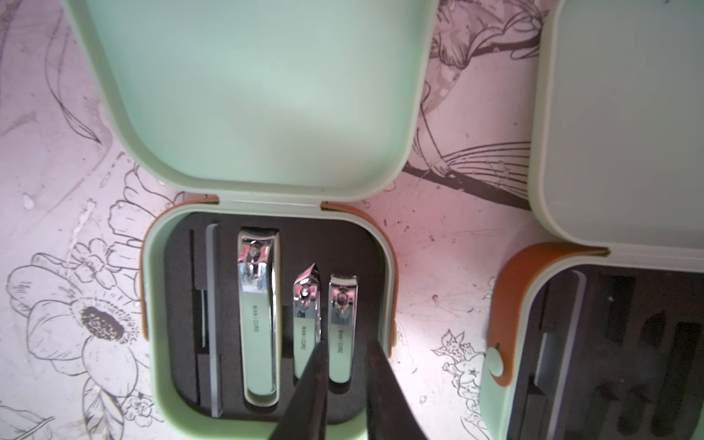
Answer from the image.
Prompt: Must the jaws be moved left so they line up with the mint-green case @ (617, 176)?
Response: no

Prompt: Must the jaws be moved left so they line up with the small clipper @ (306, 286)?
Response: yes

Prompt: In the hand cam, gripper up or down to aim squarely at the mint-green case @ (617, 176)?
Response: up

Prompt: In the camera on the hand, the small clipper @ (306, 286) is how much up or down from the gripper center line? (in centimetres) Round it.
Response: up 1cm

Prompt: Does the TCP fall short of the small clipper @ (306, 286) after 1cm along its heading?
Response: yes

